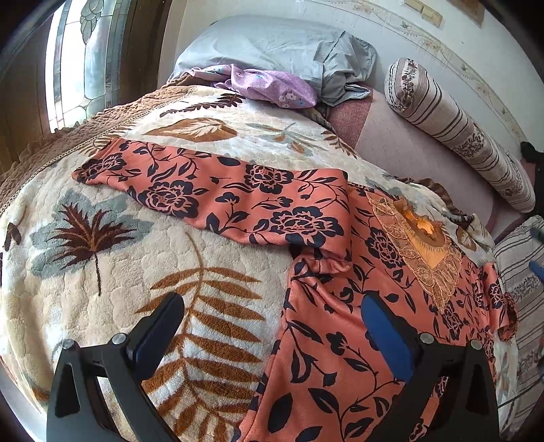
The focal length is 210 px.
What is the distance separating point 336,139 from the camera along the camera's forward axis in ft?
1.584

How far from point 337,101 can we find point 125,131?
0.540 meters

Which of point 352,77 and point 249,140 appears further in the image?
point 352,77

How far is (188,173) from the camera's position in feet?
0.775

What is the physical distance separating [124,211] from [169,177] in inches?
2.84

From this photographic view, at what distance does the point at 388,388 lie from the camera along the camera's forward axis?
5.16 inches

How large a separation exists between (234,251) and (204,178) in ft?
0.339

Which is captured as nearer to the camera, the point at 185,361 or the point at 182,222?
the point at 185,361

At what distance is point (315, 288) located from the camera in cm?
18.0

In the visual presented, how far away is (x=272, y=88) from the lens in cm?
40.6

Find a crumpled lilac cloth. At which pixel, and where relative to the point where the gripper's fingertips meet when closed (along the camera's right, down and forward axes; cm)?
(272, 85), offset (0.2, -38.3, 27.2)

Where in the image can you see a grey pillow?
[272, 43]

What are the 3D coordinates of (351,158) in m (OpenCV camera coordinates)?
(0.192, -0.180, 0.453)

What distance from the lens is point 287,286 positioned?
188 mm

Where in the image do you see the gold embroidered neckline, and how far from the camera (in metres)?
[418, 244], 0.304 metres

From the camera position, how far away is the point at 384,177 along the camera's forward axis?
463mm

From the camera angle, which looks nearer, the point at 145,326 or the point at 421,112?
the point at 145,326

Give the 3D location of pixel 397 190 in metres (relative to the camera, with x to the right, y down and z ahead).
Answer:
(0.298, -0.103, 0.422)

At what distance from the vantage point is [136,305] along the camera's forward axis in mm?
131

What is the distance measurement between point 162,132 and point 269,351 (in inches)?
14.86

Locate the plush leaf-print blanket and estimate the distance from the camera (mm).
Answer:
(101, 272), 134 mm
